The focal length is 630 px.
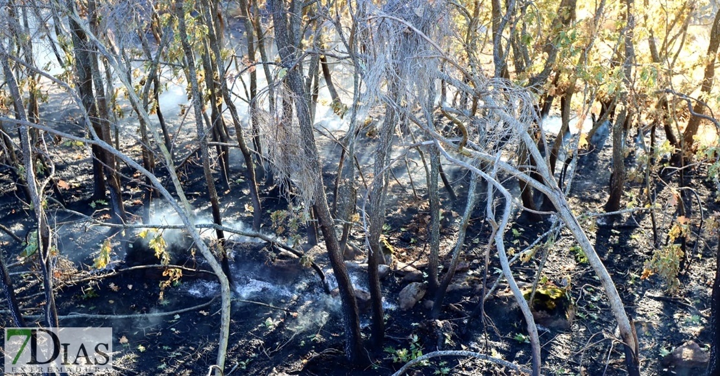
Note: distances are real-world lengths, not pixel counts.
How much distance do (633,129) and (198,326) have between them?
11.7 meters

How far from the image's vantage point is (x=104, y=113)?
32.1 feet

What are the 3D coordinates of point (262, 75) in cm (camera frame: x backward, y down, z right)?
(-1666, -298, -259)

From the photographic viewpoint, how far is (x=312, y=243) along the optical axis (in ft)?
36.4

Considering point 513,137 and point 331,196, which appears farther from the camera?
point 331,196

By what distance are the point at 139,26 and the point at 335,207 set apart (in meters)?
4.10

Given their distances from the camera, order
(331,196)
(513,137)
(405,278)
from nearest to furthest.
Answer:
(513,137) < (405,278) < (331,196)

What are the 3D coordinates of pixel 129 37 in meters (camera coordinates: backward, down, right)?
(-8.26, -1.97, -3.03)

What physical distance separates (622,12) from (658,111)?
6.61 ft

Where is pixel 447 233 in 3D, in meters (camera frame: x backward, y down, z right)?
(-11.73, 0.85, 1.63)

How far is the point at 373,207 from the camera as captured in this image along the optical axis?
8180 millimetres

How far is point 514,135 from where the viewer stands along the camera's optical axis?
5.84m

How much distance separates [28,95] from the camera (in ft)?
42.5

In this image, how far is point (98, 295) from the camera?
9531 millimetres

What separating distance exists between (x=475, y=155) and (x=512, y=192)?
25.6 ft

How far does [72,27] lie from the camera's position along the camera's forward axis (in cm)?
903

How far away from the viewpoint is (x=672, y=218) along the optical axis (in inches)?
426

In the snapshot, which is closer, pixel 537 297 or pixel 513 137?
pixel 513 137

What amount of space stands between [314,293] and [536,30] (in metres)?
5.83

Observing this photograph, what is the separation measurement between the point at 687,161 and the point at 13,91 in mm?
13111

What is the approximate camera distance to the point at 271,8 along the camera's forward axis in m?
10.4

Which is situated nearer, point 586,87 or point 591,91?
point 586,87

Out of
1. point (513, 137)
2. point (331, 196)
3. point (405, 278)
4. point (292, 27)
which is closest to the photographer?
point (513, 137)
